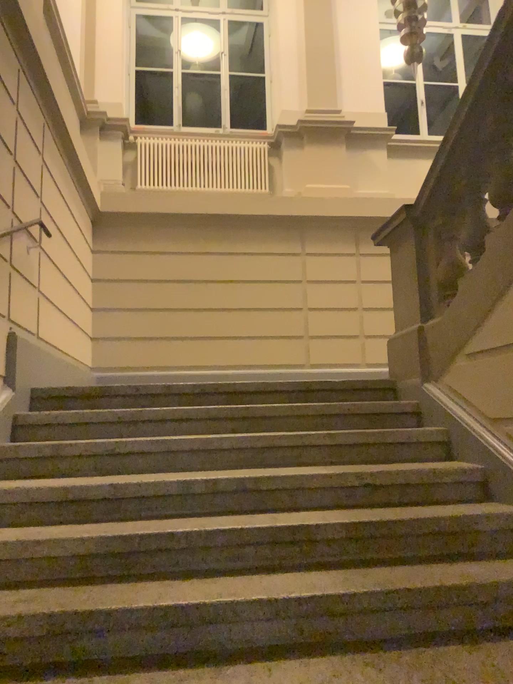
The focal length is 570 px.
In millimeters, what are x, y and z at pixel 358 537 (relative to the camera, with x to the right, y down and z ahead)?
(379, 747, 2102)

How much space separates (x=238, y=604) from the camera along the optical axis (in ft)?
5.55

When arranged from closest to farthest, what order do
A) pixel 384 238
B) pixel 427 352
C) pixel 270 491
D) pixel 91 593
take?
1. pixel 91 593
2. pixel 270 491
3. pixel 427 352
4. pixel 384 238

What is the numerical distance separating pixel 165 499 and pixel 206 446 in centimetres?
49

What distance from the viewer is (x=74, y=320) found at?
462 centimetres

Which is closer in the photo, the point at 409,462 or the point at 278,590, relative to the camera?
the point at 278,590

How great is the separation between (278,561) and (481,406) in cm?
129

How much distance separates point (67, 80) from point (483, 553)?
385 cm

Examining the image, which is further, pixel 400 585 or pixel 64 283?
pixel 64 283

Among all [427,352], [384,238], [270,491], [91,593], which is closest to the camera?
[91,593]

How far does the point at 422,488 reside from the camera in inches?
96.1

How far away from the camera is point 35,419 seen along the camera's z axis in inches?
117

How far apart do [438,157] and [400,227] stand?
23.1 inches

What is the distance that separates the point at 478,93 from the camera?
268 cm

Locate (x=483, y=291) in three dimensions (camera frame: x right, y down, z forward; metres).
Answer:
(1.07, -0.20, 2.66)

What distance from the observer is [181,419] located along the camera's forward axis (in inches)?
121

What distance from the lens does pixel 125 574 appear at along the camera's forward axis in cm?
187

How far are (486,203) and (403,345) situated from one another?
95 cm

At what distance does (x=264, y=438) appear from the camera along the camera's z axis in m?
2.91

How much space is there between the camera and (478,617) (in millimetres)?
1764

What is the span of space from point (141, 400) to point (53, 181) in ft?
5.90

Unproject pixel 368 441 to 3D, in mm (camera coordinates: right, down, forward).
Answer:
(581, 544, 2920)

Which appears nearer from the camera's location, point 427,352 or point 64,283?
point 427,352
